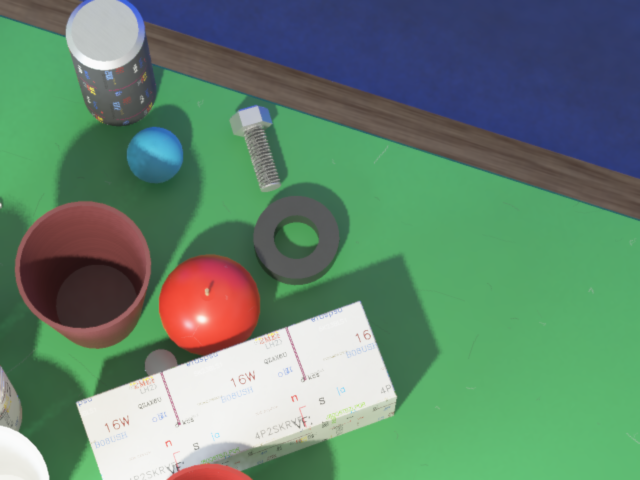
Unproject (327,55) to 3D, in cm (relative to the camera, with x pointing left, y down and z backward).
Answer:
(-0.8, -19.9, -266.4)

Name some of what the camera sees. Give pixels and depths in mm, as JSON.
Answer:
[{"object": "bolt", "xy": [257, 143], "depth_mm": 1754}, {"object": "ball", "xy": [155, 155], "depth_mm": 1730}]

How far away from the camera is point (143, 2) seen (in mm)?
2699

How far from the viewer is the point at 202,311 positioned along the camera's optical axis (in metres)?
1.68

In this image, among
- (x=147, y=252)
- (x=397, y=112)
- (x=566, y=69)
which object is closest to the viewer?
(x=147, y=252)

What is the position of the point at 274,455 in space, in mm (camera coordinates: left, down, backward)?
(31, 149, -1701)

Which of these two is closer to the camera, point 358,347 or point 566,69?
point 358,347

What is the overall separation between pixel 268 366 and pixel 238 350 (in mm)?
23

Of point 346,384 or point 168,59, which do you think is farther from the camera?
point 168,59

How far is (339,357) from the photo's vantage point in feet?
5.45

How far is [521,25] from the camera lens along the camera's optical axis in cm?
239.0

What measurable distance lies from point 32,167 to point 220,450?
268 mm

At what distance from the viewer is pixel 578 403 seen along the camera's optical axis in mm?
1724

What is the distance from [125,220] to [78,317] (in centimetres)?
12.0

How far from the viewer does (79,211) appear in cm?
165.6

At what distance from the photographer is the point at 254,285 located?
170.2 centimetres

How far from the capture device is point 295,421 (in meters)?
1.65

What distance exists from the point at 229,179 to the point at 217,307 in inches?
4.99
